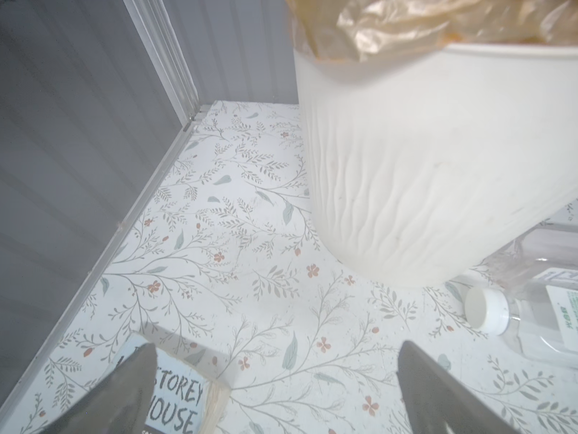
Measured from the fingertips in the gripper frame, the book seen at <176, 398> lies nine centimetres to the left, fifteen centimetres down and seven centimetres forward.
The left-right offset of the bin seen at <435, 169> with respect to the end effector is nine centimetres to the right.
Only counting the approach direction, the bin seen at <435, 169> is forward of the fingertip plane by seven centimetres.
